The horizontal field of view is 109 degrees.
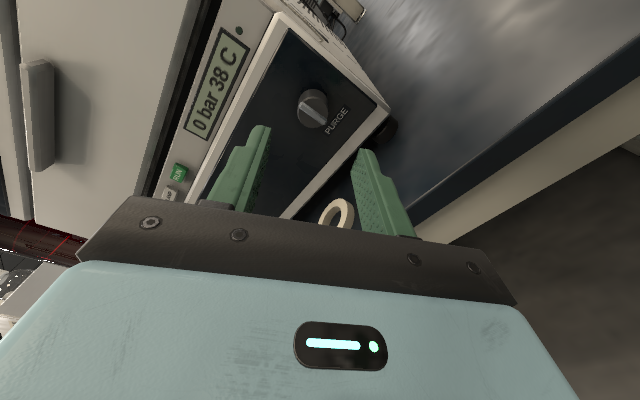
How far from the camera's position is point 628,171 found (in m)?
0.65

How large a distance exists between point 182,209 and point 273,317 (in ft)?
0.12

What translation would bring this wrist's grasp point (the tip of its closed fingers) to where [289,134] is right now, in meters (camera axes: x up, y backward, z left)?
(0.036, -0.086, 0.027)

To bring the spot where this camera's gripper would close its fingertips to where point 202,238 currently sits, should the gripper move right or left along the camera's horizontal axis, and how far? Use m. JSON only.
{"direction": "left", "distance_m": 0.025}

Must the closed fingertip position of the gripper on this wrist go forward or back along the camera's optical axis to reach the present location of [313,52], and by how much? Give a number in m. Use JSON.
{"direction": "forward", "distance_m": 0.039}

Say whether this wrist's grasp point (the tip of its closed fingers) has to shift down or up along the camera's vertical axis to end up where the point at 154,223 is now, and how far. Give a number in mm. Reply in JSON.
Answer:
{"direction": "down", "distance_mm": 37}

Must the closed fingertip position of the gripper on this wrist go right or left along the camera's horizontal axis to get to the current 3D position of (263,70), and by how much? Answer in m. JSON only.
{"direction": "left", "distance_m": 0.045}

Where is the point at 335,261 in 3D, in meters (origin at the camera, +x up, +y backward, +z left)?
(-0.016, -0.060, -0.004)

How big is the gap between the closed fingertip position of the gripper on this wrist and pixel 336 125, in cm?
9.3

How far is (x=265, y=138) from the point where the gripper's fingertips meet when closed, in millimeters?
35

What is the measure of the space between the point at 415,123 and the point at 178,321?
0.799ft

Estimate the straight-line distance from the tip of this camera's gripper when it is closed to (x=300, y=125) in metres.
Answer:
0.09

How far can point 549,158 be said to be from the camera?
188 mm

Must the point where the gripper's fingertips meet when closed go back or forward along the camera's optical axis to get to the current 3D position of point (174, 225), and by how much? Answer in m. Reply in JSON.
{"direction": "back", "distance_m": 0.093}

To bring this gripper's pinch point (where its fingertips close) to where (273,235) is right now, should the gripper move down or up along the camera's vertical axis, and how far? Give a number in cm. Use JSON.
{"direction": "down", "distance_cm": 4.1}

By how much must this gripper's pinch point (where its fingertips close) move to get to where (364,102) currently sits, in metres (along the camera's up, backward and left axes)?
(0.060, -0.066, -0.046)

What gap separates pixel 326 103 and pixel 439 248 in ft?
0.52

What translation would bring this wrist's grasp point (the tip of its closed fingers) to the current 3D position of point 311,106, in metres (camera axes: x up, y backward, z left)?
(0.047, -0.044, 0.003)

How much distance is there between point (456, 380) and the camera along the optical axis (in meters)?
0.04

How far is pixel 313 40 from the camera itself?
0.615ft
